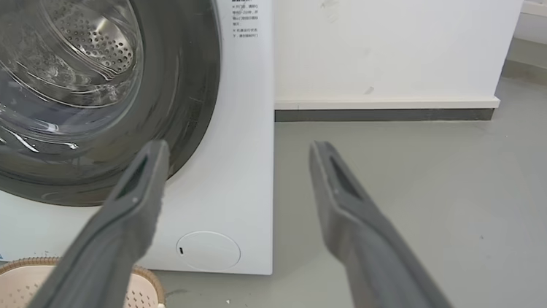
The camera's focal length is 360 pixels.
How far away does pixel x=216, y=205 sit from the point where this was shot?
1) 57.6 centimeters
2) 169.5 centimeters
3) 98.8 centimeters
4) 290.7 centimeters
1
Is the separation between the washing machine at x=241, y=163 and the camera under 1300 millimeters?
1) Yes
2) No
1
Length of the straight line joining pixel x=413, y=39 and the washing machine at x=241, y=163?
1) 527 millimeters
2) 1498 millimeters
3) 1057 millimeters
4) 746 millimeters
4
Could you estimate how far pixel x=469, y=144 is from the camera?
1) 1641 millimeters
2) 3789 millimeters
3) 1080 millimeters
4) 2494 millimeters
3
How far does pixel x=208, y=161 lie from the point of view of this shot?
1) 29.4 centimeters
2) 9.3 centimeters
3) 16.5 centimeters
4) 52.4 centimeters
4
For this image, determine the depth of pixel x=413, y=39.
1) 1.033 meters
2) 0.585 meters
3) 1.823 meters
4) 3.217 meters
1
